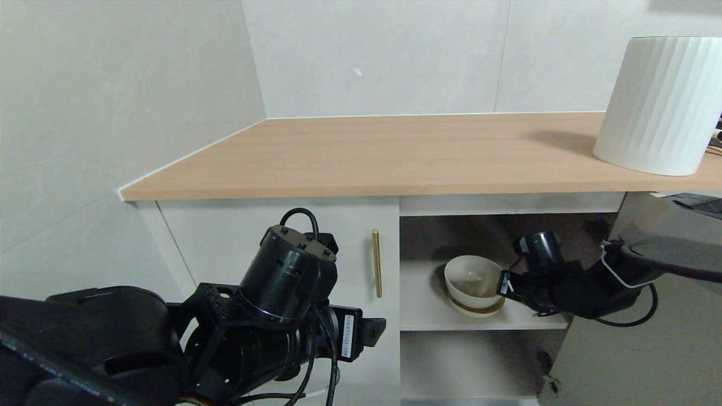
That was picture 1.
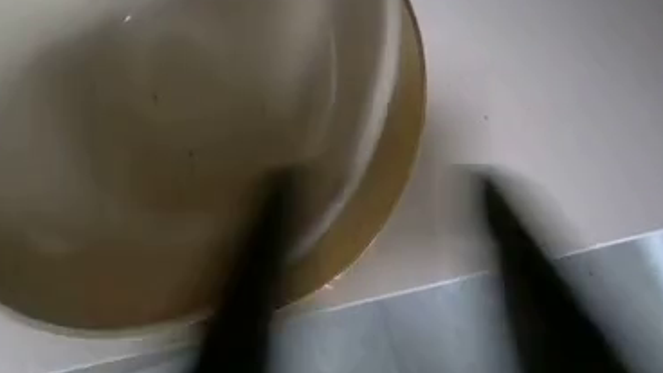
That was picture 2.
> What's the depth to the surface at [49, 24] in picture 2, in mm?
165 mm
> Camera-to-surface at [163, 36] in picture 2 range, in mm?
172 mm
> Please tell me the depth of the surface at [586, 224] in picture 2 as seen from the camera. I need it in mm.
170 mm
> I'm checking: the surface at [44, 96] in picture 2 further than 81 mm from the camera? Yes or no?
Yes
